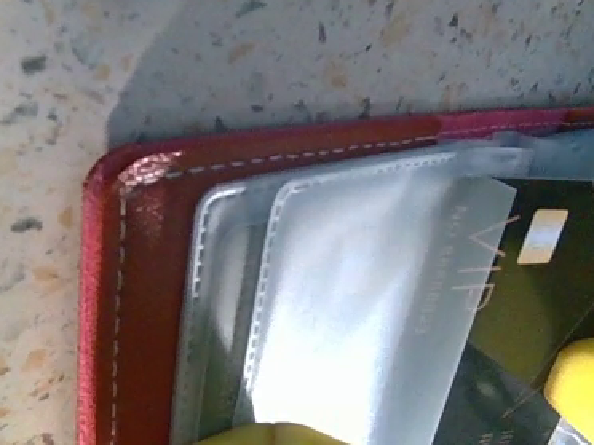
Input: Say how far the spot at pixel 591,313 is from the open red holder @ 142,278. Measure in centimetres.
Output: That's roughly 10.4 centimeters.
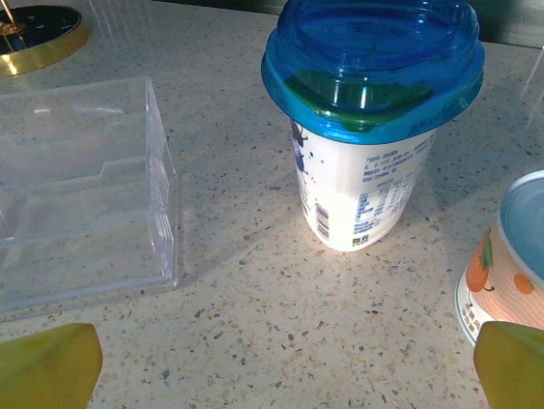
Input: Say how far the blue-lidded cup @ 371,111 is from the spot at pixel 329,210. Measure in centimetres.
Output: That's roughly 6.6 centimeters.
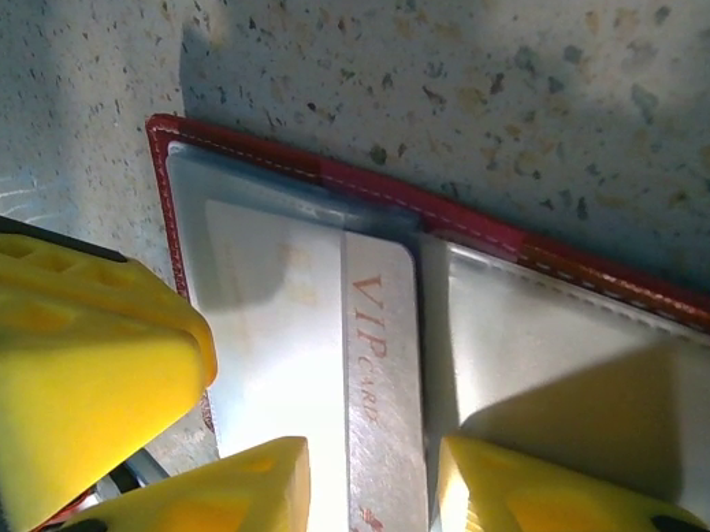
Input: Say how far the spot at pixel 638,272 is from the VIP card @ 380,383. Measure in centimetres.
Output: That's roughly 4.9 centimeters.
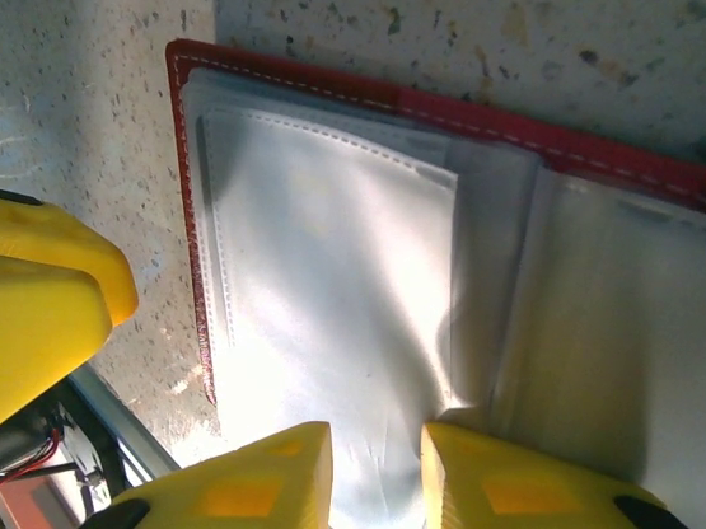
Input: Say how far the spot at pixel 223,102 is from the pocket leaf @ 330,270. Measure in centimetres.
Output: That's roughly 3.7 centimeters.
